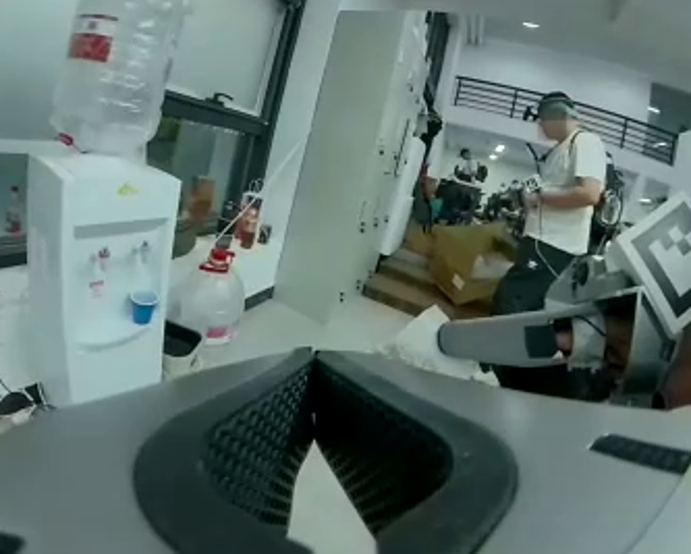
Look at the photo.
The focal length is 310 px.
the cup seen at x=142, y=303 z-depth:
71.4 cm.
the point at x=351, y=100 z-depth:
155.8 cm.
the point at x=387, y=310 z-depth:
249.2 cm.
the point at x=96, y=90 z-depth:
44.5 cm.
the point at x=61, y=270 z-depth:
50.0 cm.
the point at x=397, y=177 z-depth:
221.7 cm.
